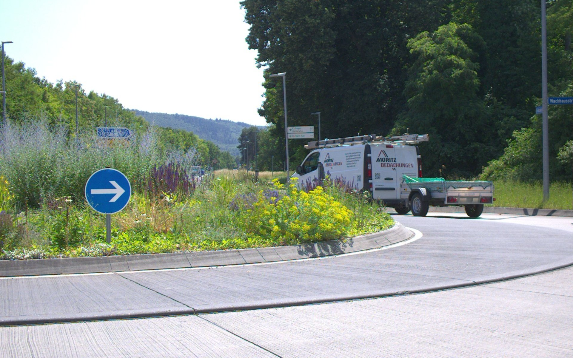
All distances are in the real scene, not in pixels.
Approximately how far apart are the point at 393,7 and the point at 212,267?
49246 millimetres

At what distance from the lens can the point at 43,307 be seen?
9.46 meters

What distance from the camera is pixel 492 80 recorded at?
59.2 m

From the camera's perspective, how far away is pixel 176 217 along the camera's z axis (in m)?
14.6

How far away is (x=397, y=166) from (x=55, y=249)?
1599 centimetres

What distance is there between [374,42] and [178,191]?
45.0 meters

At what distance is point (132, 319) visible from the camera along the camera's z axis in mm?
8931

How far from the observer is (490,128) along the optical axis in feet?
170

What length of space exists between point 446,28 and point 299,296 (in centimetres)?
4866

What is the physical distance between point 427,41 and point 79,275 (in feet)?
141

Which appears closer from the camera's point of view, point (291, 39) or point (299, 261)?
point (299, 261)

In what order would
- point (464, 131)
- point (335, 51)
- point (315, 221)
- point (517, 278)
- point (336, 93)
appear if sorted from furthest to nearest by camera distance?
point (336, 93), point (335, 51), point (464, 131), point (315, 221), point (517, 278)

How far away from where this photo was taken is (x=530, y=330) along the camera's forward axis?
28.3 ft

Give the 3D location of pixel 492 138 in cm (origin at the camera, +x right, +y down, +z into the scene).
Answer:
(1057, -186, 5190)

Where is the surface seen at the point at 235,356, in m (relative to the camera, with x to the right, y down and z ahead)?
(-0.37, 1.34, 7.61)

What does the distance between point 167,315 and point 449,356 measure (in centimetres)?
272

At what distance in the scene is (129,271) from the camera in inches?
473

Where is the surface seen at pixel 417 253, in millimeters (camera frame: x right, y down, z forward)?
(1866, 1091, 14372)

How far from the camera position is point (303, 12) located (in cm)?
5718

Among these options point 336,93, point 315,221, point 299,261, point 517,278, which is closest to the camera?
point 517,278

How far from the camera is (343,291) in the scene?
34.5 ft

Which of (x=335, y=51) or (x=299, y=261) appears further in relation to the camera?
(x=335, y=51)

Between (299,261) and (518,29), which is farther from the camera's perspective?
(518,29)
